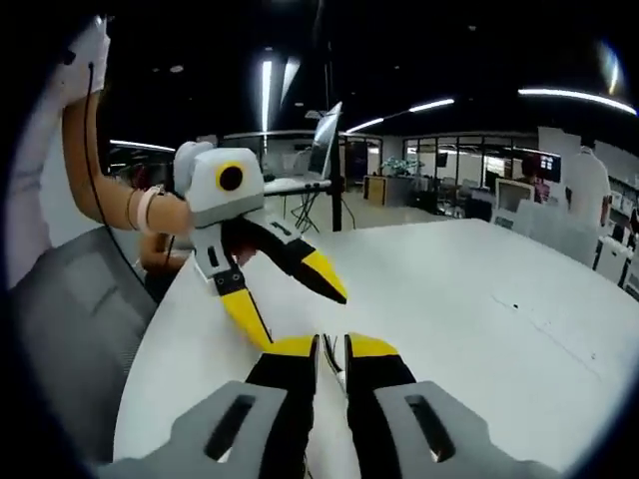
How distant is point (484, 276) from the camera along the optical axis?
0.354 m

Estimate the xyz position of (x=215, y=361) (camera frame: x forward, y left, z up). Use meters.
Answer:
(0.189, 0.130, -0.143)

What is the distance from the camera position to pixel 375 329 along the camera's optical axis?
0.253 metres

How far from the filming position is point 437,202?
4.217m

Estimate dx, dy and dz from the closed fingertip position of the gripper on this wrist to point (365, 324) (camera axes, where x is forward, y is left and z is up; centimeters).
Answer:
(13.6, -4.2, -6.0)

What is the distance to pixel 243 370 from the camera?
18.5 centimetres

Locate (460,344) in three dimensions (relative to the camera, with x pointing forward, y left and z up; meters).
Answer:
(0.204, -0.173, -0.135)

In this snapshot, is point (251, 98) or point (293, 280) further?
point (251, 98)

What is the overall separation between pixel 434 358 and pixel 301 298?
8.54 inches

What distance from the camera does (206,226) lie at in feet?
0.564

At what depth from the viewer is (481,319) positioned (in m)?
0.239

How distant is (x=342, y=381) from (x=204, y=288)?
0.294 m

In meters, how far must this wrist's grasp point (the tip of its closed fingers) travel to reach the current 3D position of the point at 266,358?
0.061

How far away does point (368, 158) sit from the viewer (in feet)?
17.545

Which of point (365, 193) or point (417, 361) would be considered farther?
point (365, 193)

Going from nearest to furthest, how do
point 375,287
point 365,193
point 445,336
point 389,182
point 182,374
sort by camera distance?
point 182,374
point 445,336
point 375,287
point 389,182
point 365,193

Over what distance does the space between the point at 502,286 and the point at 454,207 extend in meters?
4.328

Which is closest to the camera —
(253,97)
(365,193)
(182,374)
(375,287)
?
(182,374)

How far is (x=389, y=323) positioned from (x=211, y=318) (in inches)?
10.14

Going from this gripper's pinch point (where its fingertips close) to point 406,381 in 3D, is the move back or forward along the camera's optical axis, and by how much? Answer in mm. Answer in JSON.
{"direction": "back", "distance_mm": 67}

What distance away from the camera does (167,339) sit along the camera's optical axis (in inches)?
7.99

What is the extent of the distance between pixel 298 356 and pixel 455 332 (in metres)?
0.249

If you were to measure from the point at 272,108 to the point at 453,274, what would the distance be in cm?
515.2

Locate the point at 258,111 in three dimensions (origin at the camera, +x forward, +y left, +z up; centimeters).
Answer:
(424.3, 166.8, 314.3)

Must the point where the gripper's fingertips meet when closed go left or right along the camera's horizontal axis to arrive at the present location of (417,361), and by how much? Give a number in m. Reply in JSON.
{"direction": "right", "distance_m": 0.093}

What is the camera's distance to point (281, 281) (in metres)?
0.373
